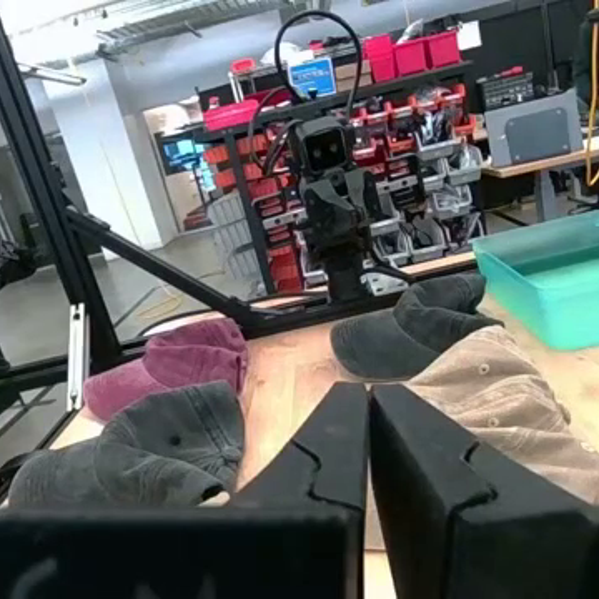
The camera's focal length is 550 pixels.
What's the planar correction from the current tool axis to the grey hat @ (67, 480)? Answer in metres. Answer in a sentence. The sideways and vertical offset from the gripper's axis to the grey hat @ (67, 480) is 0.212 metres left and 0.231 metres down.
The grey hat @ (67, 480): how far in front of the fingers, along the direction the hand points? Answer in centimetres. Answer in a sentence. Measured along the approach axis, the fingertips are short of the grey hat @ (67, 480) by 26.7 centimetres.
